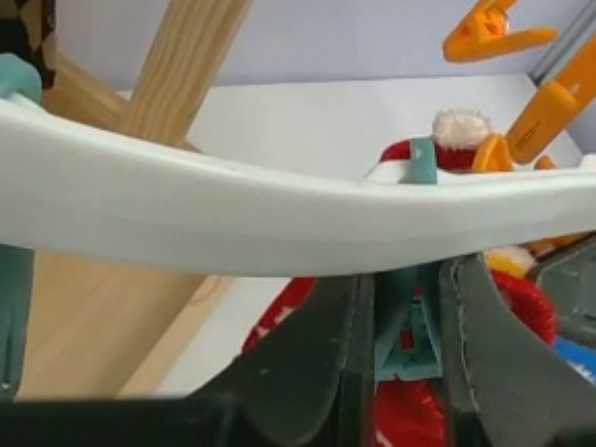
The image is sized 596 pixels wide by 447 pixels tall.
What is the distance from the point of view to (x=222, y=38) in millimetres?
529

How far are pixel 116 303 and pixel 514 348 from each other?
1.801 ft

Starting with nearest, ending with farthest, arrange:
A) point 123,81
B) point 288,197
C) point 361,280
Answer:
point 288,197, point 361,280, point 123,81

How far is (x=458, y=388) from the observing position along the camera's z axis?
0.084m

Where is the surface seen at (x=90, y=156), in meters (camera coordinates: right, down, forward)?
(-0.021, -0.007, 0.086)

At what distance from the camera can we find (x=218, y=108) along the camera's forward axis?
0.771 metres

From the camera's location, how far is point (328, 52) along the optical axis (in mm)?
814

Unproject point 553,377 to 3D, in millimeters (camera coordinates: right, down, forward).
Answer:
(27, 16, 84)

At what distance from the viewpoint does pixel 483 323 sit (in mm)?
103

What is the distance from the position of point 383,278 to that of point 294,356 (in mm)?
35

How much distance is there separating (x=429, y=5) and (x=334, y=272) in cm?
75.4

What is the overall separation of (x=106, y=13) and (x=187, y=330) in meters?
0.256

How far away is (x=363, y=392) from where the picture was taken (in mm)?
94

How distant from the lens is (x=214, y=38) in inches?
20.95

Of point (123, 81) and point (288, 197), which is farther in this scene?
point (123, 81)

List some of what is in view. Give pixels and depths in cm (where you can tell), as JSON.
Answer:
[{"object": "hanger", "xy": [44, 187]}, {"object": "teal clip", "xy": [396, 338], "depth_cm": 13.2}]

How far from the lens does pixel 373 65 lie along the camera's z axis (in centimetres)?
86.5

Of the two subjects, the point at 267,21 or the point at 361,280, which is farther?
the point at 267,21
